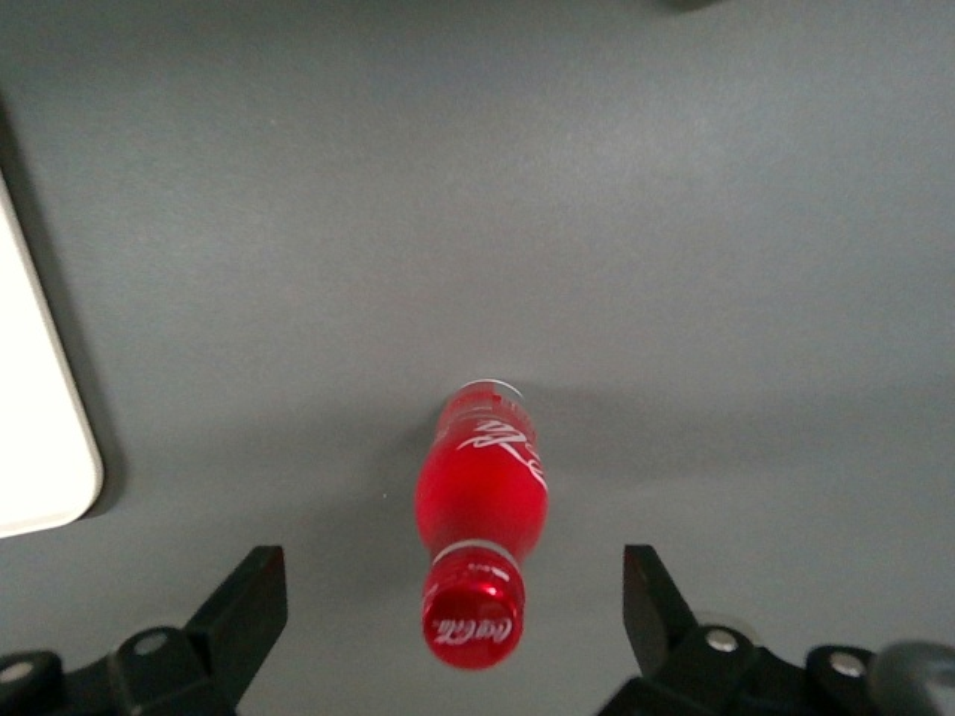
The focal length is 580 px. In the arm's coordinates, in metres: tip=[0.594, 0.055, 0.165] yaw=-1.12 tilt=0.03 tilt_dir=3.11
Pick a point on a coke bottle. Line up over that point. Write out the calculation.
Coke bottle: at (481, 515)
Where the gripper would land: (449, 551)
Offset right in the picture ≈ 0.008 m
Offset up in the picture ≈ -0.002 m
Picture right, in the arm's axes = (cos(yaw), sin(yaw)) = (cos(-1.12), sin(-1.12)) = (0.436, -0.900)
Picture up, in the arm's axes = (-sin(yaw), cos(yaw)) = (0.900, 0.436)
Move = offset right · picture right + offset up · picture up = 0.008 · (0.436, -0.900) + (-0.002) · (0.900, 0.436) = (0.002, -0.008) m
Target = tip + move = (0.594, 0.055) + (0.002, -0.008) = (0.596, 0.047) m
Length of the move = √(0.002² + (-0.008)²) = 0.008 m
Lined up already (within 0.02 m)? 0.008 < 0.02, so yes
